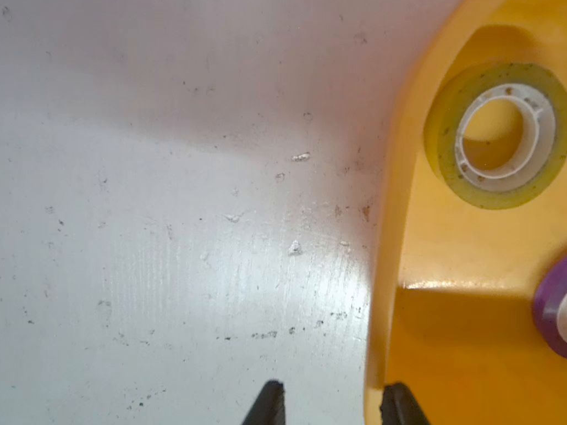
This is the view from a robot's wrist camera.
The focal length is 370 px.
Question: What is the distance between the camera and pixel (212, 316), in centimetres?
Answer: ~17.7cm

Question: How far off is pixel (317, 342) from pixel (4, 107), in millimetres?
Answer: ~156mm

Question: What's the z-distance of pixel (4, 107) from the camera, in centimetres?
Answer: ~15.3cm

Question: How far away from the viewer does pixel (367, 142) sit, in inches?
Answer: ~5.6in

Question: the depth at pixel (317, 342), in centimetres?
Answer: ~17.7cm

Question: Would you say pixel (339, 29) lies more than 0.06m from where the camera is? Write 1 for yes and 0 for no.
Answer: 1

